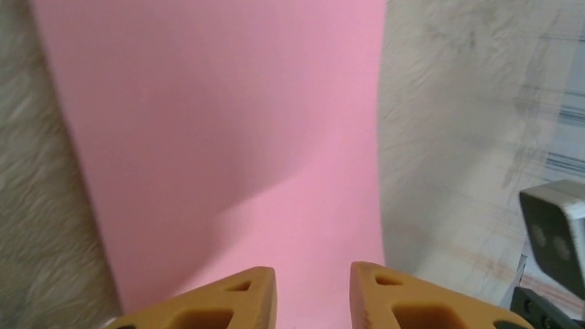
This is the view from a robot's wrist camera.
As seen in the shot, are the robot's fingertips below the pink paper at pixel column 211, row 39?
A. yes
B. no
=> A
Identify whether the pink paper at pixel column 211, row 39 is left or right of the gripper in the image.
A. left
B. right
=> A
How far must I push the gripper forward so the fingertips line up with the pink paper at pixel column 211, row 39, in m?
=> 0.019 metres
